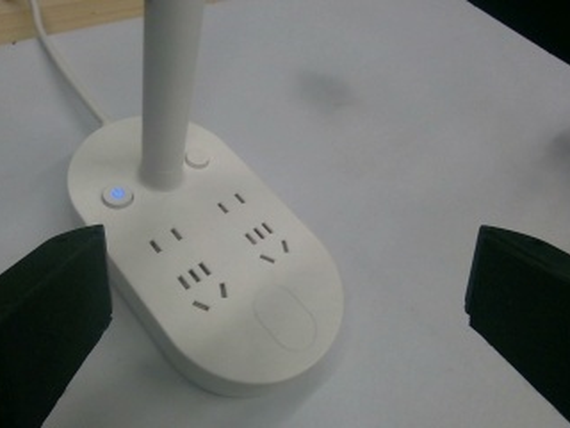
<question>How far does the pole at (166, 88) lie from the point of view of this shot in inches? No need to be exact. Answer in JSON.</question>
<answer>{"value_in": 6}</answer>
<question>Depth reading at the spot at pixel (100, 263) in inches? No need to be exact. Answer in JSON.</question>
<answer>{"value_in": 3}</answer>
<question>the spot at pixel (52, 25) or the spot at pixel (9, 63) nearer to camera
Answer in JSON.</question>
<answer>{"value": "spot at pixel (9, 63)"}</answer>
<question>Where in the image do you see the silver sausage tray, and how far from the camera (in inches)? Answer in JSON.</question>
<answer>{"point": null, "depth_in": null}</answer>
